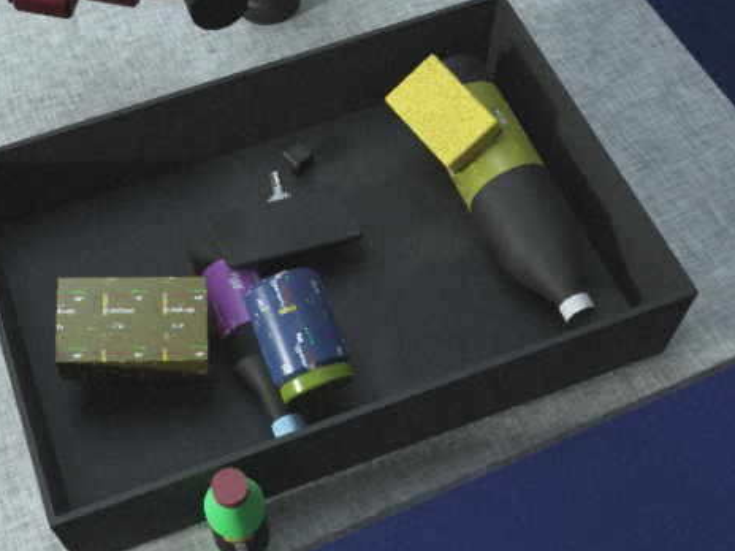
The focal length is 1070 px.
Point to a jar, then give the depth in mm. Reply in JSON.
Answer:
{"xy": [298, 334], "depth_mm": 949}

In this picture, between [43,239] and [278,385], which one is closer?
[278,385]

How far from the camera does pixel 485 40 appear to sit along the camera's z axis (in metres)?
1.215

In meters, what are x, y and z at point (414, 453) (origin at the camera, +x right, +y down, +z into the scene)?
(0.044, 0.170, 1.021)

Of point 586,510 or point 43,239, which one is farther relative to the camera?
point 586,510

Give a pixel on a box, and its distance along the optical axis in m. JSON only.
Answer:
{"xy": [132, 328], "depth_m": 0.973}

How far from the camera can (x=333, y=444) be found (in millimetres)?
943

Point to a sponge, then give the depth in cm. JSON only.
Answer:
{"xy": [444, 114], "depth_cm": 108.8}

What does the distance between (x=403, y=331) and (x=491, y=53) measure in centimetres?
35.4

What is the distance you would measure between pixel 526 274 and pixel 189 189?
0.379m

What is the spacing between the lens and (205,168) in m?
1.183

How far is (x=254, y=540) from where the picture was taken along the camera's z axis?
90.8cm

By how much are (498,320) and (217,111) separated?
36.5cm

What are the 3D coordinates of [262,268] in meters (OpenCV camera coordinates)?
(-0.111, -0.008, 1.119)

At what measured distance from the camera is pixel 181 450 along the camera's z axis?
1013 millimetres

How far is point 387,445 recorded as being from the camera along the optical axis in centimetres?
100.1

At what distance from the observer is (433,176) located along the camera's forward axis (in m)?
1.184

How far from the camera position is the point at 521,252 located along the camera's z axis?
105.3 centimetres

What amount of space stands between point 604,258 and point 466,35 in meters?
0.289

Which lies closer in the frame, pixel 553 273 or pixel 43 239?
pixel 553 273
